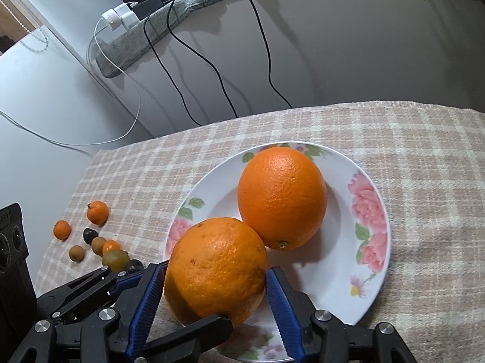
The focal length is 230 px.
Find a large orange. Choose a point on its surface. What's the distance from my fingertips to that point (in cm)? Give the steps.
Where the fingertips would meet: pixel (213, 275), depth ≈ 12.9 cm
Large orange: pixel (281, 191), depth ≈ 13.1 cm
Ahead = object depth − fingertip depth = 13.1 − 12.9 = 0.2 cm
Right of the fingertips ≈ 4.0 cm
Down from the fingertips ≈ -4.9 cm
Straight-line distance = √(ahead² + right² + down²) = √(0.2² + 4.0² + (-4.9)²) = 6.3 cm
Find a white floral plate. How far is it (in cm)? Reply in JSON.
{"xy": [341, 266], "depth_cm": 13.6}
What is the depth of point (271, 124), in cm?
26.5
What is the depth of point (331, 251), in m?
0.149
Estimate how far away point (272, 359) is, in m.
0.112
